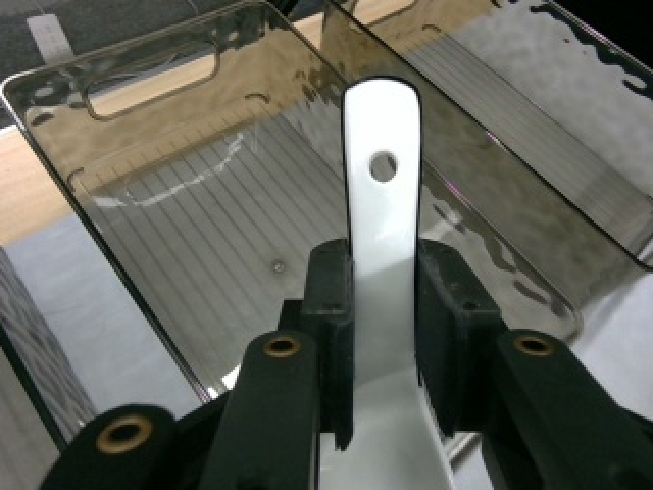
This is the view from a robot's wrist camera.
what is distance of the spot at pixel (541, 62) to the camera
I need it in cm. 35.3 cm
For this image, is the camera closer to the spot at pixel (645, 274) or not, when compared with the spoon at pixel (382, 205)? no
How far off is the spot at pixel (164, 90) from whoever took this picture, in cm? 28.2 cm
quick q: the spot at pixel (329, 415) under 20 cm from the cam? yes
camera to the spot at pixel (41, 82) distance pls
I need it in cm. 23.0 cm
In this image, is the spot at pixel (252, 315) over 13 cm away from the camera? yes
